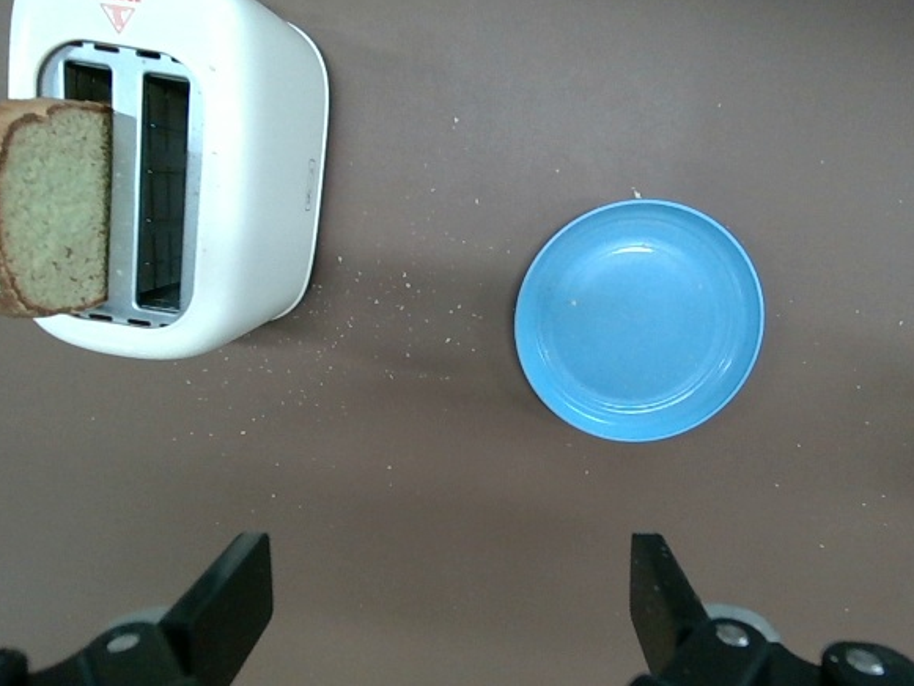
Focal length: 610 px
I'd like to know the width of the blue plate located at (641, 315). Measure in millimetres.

197 mm

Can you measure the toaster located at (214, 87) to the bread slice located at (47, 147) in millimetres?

83 mm

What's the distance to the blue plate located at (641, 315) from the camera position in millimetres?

503 mm

